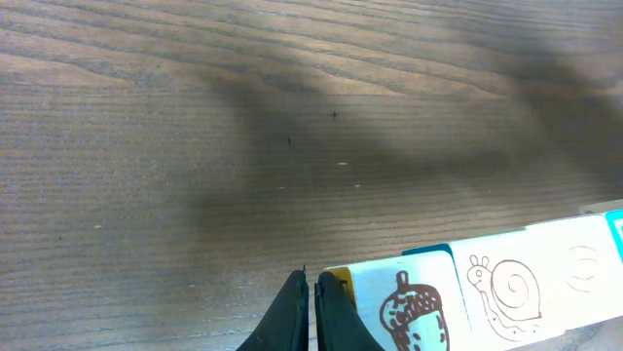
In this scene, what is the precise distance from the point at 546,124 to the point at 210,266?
29.5 centimetres

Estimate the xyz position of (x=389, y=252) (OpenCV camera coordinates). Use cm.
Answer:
(4.9, 4.9, 20.6)

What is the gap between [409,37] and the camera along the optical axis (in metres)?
0.260

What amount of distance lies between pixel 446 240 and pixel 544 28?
0.251 meters

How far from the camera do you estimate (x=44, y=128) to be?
0.173 meters

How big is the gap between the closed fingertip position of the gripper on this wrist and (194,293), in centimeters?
10.3

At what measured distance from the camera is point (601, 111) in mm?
297

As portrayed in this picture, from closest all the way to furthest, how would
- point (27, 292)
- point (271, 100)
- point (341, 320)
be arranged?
point (341, 320), point (27, 292), point (271, 100)

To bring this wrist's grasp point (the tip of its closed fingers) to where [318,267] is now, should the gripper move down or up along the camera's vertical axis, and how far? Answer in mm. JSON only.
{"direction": "down", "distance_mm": 21}

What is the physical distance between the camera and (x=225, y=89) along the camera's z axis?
0.678 feet

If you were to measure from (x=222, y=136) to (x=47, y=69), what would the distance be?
106mm

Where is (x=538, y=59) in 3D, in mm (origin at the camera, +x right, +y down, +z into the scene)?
(211, -110, 294)

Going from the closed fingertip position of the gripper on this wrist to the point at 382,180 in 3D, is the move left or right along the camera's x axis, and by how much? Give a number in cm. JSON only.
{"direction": "right", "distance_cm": 4.7}

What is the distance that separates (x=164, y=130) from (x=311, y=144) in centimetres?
9.1

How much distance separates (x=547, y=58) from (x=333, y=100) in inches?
9.02

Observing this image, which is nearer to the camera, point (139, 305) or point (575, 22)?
point (139, 305)

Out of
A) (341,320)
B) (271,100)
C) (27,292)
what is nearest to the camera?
(341,320)

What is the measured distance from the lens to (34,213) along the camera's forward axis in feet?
0.530

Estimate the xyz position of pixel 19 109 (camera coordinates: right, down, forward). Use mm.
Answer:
(-163, -37, 173)

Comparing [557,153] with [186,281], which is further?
[557,153]

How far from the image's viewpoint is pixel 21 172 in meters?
0.165

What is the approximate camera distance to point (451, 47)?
26.9 cm

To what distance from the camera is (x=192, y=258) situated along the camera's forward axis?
0.574 feet

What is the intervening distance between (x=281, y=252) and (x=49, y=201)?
127 millimetres

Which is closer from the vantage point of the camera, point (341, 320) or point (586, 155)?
point (341, 320)

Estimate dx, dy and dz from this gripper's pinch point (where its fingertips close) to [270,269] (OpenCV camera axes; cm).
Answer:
(-2.5, 2.0, 8.9)

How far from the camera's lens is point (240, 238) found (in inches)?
7.26
